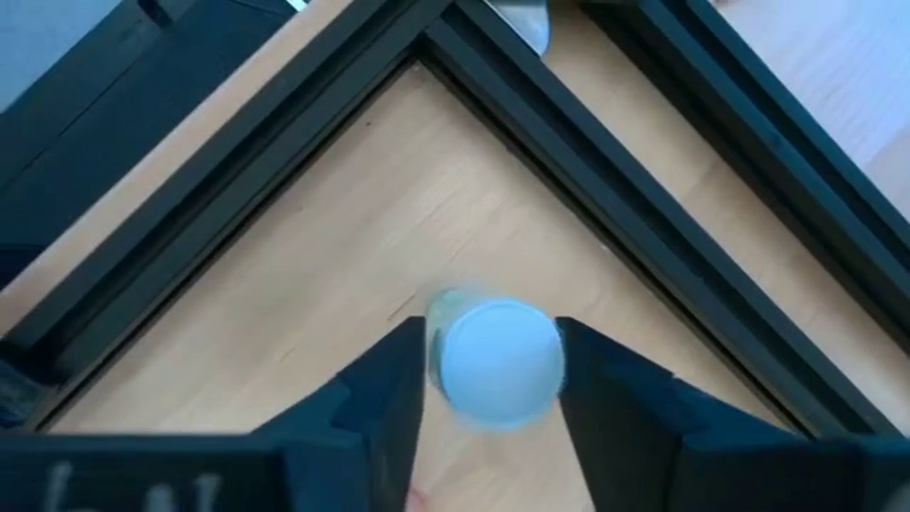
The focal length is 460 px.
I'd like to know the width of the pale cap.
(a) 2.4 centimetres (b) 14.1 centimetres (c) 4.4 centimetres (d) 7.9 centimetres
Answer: a
